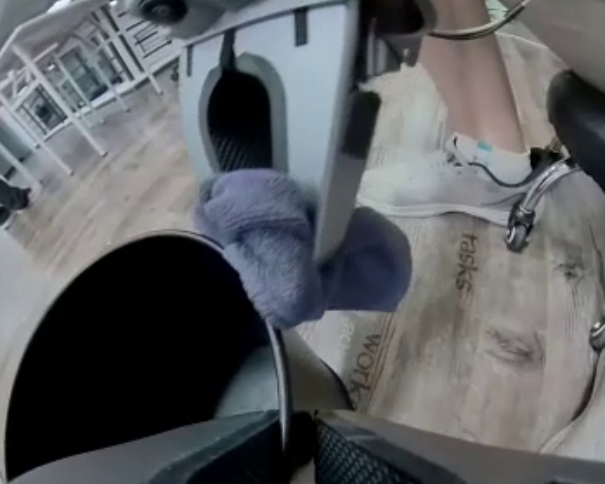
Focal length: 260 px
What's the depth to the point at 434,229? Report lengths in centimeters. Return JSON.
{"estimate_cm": 39.7}

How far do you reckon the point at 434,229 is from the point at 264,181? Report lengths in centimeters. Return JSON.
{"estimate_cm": 38.5}

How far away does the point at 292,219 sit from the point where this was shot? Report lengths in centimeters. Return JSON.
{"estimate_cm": 8.0}

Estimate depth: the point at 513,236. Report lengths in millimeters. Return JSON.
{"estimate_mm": 327}

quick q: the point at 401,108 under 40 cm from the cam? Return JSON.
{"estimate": false}

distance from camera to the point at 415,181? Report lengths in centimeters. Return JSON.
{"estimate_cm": 40.4}

